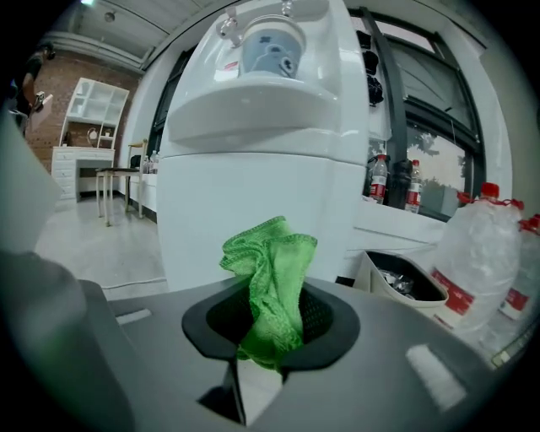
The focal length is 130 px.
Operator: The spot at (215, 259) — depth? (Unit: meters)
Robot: About 0.139 m.
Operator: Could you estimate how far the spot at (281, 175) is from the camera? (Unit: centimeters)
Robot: Approximately 10.2 cm.
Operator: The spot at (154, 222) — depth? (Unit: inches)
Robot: About 31.3 in from the camera.
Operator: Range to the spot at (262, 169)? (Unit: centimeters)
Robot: 10.5 cm from the camera.
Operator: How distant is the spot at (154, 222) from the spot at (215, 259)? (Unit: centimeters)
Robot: Estimated: 107.9 cm.
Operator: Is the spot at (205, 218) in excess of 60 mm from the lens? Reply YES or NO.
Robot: YES
